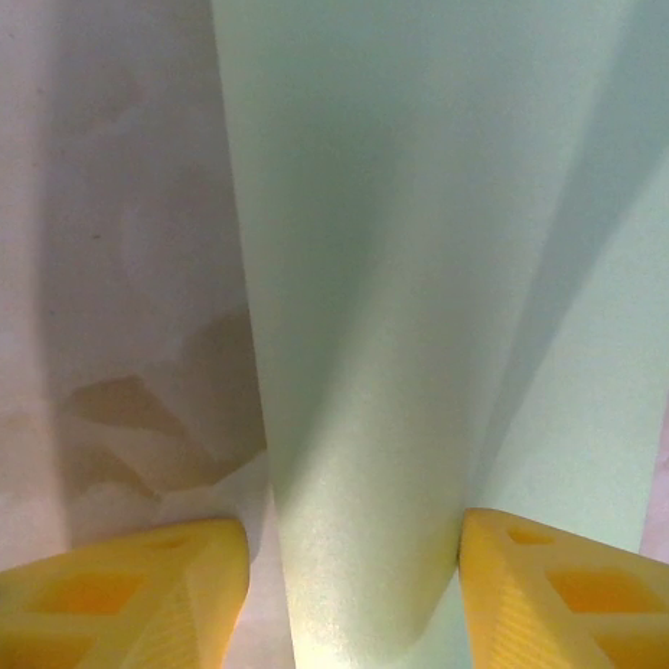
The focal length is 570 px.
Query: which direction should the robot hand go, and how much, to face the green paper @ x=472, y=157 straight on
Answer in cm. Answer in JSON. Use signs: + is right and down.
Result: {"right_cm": 1.8, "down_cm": -5.8}
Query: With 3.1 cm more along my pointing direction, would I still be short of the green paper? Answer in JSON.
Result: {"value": false}
